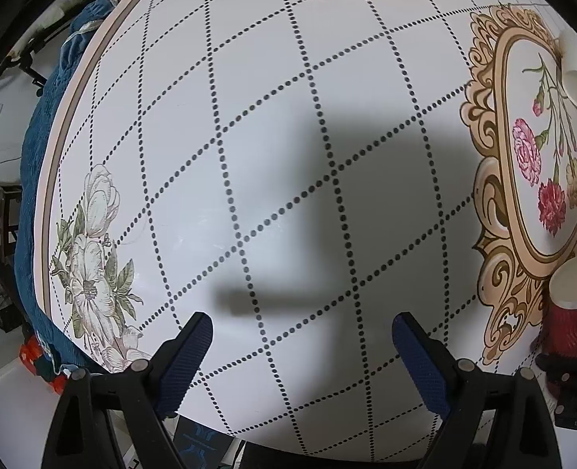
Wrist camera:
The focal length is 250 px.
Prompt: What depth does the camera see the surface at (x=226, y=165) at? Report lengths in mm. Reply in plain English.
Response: The surface at (x=226, y=165) has a depth from the camera of 186 mm.

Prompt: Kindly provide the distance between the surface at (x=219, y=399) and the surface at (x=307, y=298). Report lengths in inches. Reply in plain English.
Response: Between the surface at (x=219, y=399) and the surface at (x=307, y=298), the distance is 6.2 in.

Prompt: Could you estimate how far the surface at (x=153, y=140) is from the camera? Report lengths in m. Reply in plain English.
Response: From the lens, the surface at (x=153, y=140) is about 0.190 m away.

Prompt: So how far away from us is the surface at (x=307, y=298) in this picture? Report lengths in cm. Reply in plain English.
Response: The surface at (x=307, y=298) lies at roughly 19.1 cm from the camera.

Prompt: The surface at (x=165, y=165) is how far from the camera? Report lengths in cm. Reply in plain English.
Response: The range from the camera to the surface at (x=165, y=165) is 19.1 cm.

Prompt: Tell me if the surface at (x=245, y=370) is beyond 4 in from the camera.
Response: Yes

